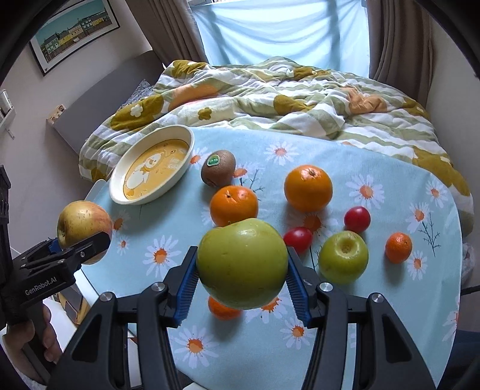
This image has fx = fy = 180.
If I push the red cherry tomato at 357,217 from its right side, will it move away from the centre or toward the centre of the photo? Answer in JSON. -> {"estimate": "toward the centre"}
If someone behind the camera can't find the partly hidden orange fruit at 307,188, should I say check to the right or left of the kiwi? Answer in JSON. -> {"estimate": "right"}
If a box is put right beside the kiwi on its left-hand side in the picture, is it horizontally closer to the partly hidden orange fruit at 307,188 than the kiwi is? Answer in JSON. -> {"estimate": "no"}
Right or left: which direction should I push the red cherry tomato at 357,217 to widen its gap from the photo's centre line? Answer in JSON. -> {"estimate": "right"}
